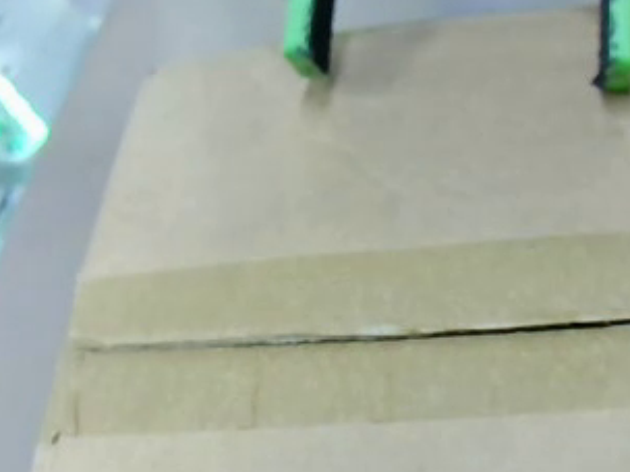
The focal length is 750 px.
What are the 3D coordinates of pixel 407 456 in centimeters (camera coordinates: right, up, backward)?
(1.9, -4.6, -15.1)

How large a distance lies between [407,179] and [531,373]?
0.066 metres

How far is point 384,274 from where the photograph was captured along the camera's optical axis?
7.15 inches

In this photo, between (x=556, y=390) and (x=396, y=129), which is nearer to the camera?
(x=556, y=390)

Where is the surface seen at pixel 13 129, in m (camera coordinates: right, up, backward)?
(-0.266, 0.099, -0.630)

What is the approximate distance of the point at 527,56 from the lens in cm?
22.0

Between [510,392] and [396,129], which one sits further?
[396,129]

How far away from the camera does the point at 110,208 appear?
223 mm

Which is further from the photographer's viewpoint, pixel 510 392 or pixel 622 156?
pixel 622 156

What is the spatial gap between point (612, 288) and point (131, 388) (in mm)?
118

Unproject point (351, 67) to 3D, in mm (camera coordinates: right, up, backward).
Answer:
(11, 54, -238)

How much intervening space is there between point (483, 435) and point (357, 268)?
0.054 m

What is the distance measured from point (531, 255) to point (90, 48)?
40.3 centimetres

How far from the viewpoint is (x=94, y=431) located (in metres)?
0.176

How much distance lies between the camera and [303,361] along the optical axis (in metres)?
0.173

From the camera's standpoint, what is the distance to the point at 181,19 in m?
0.485

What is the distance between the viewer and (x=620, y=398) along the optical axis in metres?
0.146

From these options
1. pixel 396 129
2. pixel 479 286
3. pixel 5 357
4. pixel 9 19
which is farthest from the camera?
pixel 9 19

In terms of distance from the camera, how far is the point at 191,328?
187mm

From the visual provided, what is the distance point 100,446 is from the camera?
0.566 feet

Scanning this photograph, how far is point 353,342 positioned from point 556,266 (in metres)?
0.051

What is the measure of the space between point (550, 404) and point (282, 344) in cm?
6.4

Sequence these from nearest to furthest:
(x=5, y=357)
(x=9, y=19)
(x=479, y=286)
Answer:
1. (x=479, y=286)
2. (x=5, y=357)
3. (x=9, y=19)
